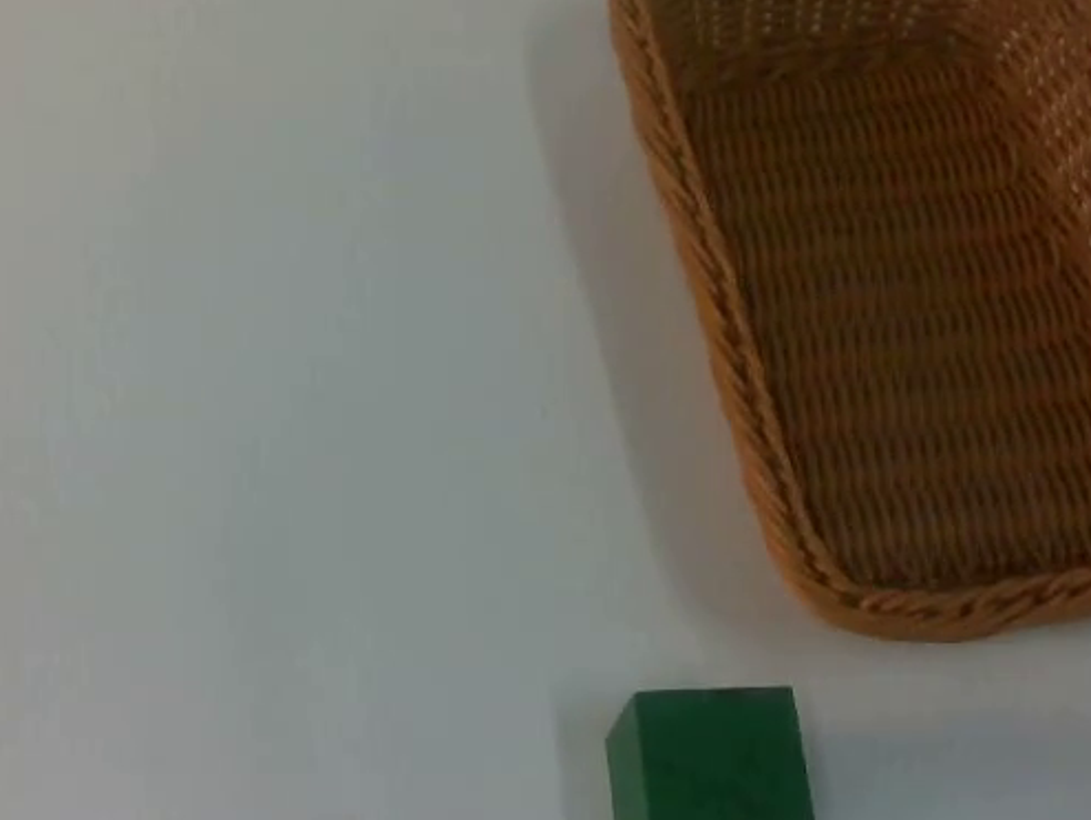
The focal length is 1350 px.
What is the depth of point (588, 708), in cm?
45.1
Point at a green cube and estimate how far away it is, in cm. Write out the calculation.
Position in the image: (712, 783)
Edge pixels: (609, 789), (810, 780)
Size in the image = √((810 − 609)² + (789 − 780)²) = 201 px
Actual size ≈ 6.4 cm
Depth = focal length × actual size ÷ size in the image = 1350 × 6.4 ÷ 201 = 43.0 cm
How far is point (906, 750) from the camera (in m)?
0.451
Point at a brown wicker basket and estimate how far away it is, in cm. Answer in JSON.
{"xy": [767, 485], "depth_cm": 41.7}
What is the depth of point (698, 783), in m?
0.391
